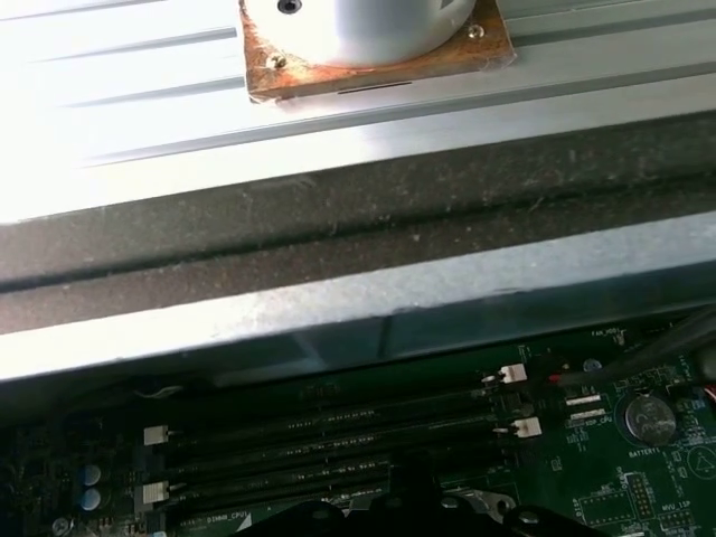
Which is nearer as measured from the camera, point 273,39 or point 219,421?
point 219,421

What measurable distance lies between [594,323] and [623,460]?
5.7 cm

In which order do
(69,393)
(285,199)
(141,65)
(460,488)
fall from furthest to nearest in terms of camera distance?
1. (141,65)
2. (460,488)
3. (69,393)
4. (285,199)

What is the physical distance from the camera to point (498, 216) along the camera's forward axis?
0.05m

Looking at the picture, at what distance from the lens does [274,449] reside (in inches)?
7.17

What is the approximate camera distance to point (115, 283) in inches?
1.98

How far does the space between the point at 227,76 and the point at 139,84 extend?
55 mm

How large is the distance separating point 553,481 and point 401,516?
0.345 ft

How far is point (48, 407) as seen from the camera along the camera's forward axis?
16.2 cm

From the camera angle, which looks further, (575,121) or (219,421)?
(575,121)

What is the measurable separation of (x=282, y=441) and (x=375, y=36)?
0.21m

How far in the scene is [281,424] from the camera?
0.18m

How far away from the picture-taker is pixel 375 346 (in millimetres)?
150

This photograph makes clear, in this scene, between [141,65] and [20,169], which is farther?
[141,65]

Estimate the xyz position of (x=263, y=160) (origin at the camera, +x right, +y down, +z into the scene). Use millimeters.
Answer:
(-54, -63, 251)

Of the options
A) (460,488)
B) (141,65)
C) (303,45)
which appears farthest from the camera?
(141,65)

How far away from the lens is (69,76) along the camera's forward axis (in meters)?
0.27

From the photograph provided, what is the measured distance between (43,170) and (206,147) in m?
0.10

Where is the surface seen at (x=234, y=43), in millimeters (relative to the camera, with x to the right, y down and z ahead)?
(-78, -144, 277)

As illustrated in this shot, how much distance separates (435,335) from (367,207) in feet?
0.35

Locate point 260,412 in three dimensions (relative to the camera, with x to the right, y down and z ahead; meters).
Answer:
(-0.042, 0.059, 0.188)

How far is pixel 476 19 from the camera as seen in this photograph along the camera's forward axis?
0.26 m

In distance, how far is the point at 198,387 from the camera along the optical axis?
0.19 m
